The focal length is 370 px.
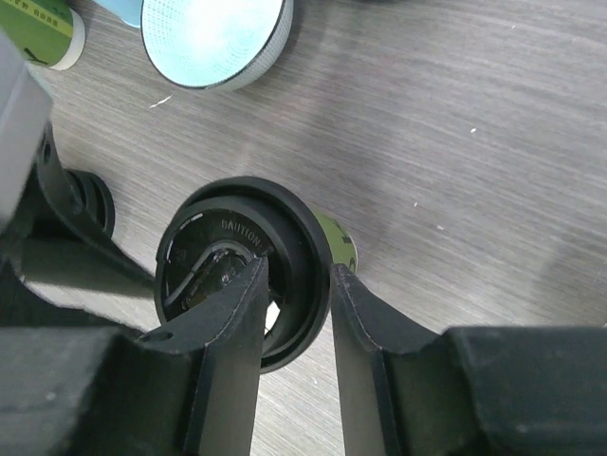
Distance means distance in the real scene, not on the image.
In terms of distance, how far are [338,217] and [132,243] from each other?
7.69 inches

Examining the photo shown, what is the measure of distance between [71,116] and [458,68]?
0.36 metres

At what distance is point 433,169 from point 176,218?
16.3cm

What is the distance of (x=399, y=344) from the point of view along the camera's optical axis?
0.07 metres

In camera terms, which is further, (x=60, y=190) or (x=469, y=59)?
(x=469, y=59)

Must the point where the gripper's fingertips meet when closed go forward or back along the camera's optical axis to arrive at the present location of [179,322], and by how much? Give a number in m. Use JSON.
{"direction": "back", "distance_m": 0.065}

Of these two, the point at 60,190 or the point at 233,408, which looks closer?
the point at 233,408

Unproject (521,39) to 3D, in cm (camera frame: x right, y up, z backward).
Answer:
(13.1, 11.4, -22.2)

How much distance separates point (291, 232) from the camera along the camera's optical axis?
5.96 inches

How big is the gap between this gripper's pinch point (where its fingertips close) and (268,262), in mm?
12

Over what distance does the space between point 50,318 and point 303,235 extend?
0.327ft

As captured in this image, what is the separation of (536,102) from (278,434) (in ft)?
0.94

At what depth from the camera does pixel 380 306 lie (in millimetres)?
97

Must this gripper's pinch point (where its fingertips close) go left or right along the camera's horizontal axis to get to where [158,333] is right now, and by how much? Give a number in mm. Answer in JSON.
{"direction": "left", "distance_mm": 27}

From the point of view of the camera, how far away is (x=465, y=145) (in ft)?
0.77

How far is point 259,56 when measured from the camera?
0.22m

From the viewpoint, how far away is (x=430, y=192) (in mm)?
241

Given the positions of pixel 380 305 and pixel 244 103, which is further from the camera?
pixel 244 103

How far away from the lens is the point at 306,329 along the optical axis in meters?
0.15

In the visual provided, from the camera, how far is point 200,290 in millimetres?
163

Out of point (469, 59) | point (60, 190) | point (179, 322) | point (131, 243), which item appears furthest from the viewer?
point (131, 243)

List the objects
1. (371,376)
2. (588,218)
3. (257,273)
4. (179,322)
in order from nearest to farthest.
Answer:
(371,376), (179,322), (257,273), (588,218)

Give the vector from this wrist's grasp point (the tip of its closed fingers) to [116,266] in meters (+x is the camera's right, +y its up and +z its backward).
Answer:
(-0.089, -0.001, -0.030)

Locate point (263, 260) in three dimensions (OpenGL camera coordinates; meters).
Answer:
(-0.016, -0.013, -0.142)

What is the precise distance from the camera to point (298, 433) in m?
0.27

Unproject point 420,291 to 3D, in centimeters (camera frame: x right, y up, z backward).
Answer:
(7.6, -4.2, -24.3)

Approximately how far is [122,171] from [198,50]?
13.4 centimetres
